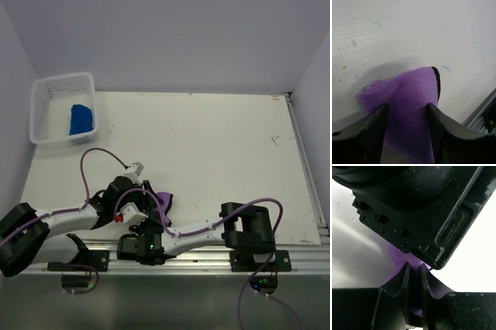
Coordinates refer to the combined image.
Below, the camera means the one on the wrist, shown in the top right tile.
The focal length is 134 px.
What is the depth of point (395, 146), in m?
0.144
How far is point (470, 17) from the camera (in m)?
0.312
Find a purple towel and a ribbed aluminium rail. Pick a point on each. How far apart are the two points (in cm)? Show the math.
Purple towel: pixel (410, 99), depth ~ 13.9 cm
Ribbed aluminium rail: pixel (478, 113), depth ~ 35.2 cm
Difference across the image ~ 18.5 cm
Depth difference = 35.2 - 13.9 = 21.3 cm
Total distance = sqrt(difference across the image**2 + depth difference**2) = sqrt(18.5**2 + 21.3**2) = 28.2 cm
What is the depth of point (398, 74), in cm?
18.7
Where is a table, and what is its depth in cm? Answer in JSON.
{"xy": [406, 27], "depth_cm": 19.4}
